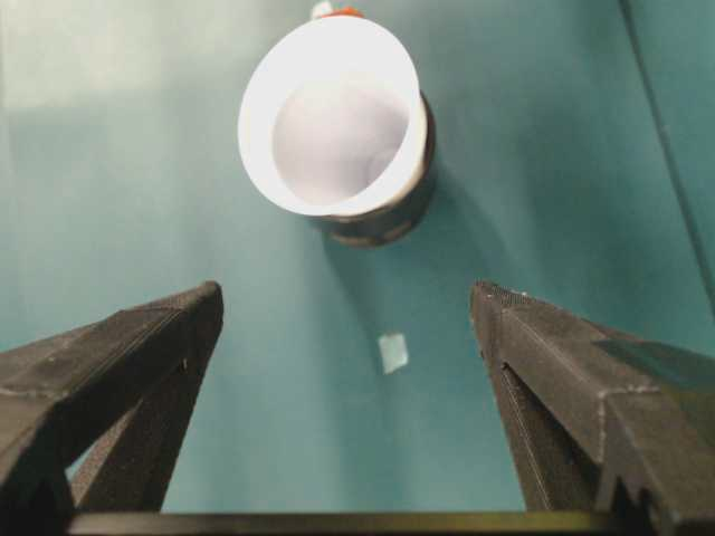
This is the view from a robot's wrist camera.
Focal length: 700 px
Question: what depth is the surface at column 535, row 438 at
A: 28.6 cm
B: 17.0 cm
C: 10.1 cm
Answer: C

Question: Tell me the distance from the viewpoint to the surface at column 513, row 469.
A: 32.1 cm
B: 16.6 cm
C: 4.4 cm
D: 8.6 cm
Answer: A

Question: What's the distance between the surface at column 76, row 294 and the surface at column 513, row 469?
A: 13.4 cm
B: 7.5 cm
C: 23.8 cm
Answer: C

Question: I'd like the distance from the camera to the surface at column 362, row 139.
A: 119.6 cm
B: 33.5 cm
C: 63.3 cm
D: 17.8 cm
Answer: B

